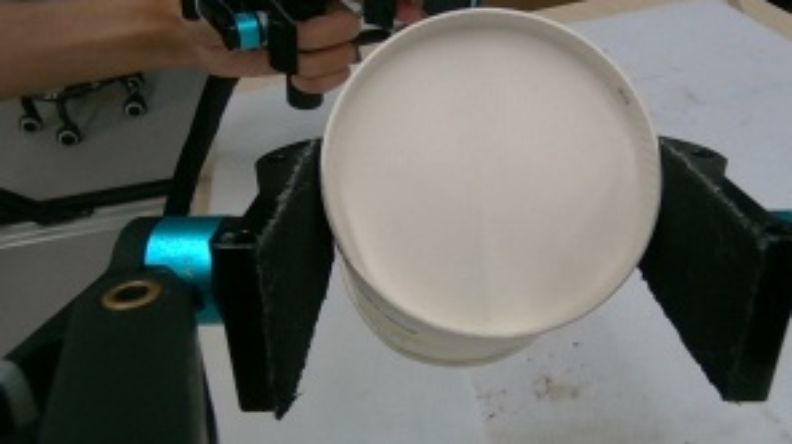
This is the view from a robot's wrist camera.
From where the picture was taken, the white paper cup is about 9.9 centimeters away.
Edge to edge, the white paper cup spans 5.6 centimeters.
